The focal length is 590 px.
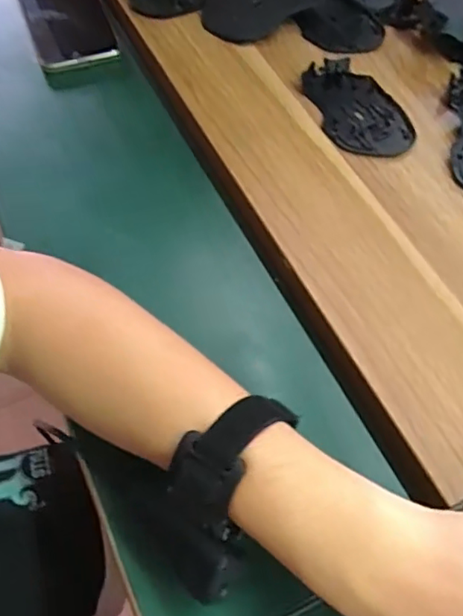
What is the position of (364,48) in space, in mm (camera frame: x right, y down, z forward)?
(128, -251, 566)

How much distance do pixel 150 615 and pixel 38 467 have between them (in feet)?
0.721

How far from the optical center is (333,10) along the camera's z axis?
1.868 ft

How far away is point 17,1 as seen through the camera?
0.616m

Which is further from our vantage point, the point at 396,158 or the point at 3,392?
the point at 3,392

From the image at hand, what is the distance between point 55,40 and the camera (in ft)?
1.934

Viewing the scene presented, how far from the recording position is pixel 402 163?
1.575ft

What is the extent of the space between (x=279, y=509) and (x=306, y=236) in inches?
8.60

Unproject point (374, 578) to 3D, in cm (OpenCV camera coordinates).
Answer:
(6.1, 11.6, 25.3)

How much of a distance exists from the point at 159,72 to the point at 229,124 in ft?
0.352

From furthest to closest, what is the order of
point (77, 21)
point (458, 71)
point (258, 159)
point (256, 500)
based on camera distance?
point (77, 21), point (458, 71), point (258, 159), point (256, 500)

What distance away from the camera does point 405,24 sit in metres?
0.574

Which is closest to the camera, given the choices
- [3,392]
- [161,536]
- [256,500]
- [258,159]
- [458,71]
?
[256,500]

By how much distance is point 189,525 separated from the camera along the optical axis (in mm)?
313

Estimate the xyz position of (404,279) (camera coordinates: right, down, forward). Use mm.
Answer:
(125, -20, 424)

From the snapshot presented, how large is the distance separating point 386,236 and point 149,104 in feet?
0.869

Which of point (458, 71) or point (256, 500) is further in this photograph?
point (458, 71)

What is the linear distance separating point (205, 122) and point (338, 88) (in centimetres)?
12.5

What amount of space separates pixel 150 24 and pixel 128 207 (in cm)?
19.1

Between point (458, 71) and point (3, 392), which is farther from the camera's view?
point (3, 392)

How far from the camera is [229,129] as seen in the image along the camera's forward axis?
1.620 feet

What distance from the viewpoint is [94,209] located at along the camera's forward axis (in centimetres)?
51.4

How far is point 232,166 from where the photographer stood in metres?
0.483
